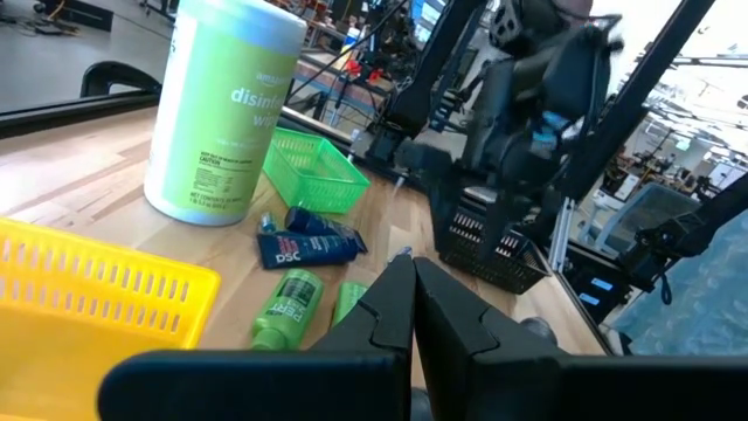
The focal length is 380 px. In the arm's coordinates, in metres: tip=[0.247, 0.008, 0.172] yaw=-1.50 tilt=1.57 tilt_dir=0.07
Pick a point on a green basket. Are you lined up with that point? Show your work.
Green basket: pixel (318, 181)
Spot straight below the gripper: below the picture
Error right in the picture ≈ -0.050 m
Error up in the picture ≈ 0.369 m
Picture right, in the arm's axes = (cos(yaw), sin(yaw)) = (cos(-1.50), sin(-1.50)) = (0.071, -0.997)
Picture up, in the arm's axes = (-sin(yaw), cos(yaw)) = (0.997, 0.071)
Move = error right × picture right + error up × picture up = -0.050 × (0.071, -0.997) + 0.369 × (0.997, 0.071) = (0.364, 0.076) m
Goal = tip + move = (0.247, 0.008) + (0.364, 0.076) = (0.611, 0.084) m
Distance to move = √(0.364² + 0.076²) = 0.372 m
Lined up (within 0.02 m)? 0.372 ≥ 0.02, so no
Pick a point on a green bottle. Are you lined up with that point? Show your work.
Green bottle: pixel (286, 313)
Spot straight below the gripper: below the picture
Error right in the picture ≈ -0.026 m
Error up in the picture ≈ 0.155 m
Picture right, in the arm's axes = (cos(yaw), sin(yaw)) = (cos(-1.50), sin(-1.50)) = (0.071, -0.997)
Picture up, in the arm's axes = (-sin(yaw), cos(yaw)) = (0.997, 0.071)
Move = error right × picture right + error up × picture up = -0.026 × (0.071, -0.997) + 0.155 × (0.997, 0.071) = (0.153, 0.037) m
Goal = tip + move = (0.247, 0.008) + (0.153, 0.037) = (0.400, 0.045) m
Distance to move = √(0.153² + 0.037²) = 0.157 m
Lined up (within 0.02 m)? 0.157 ≥ 0.02, so no
